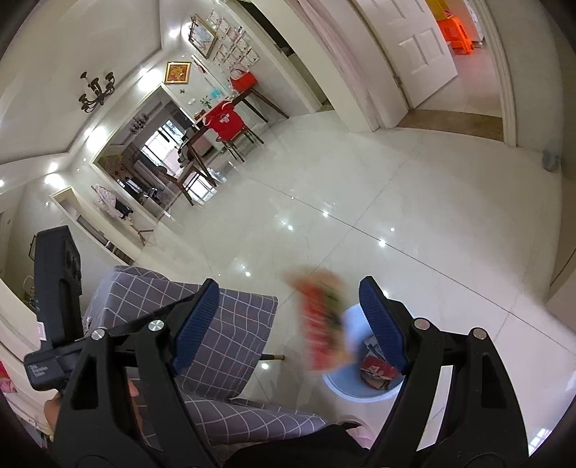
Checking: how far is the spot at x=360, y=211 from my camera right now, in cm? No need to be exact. Its depth is about 106 cm.
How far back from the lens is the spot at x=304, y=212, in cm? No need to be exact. Roughly 132 cm.
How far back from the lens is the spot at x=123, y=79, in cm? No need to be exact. Estimated at 250 cm.
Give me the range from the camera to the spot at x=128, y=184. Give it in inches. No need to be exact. That's 154 in.
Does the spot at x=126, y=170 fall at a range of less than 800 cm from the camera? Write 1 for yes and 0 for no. 1
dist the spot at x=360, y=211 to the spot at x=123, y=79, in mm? They're about 4398 mm apart.
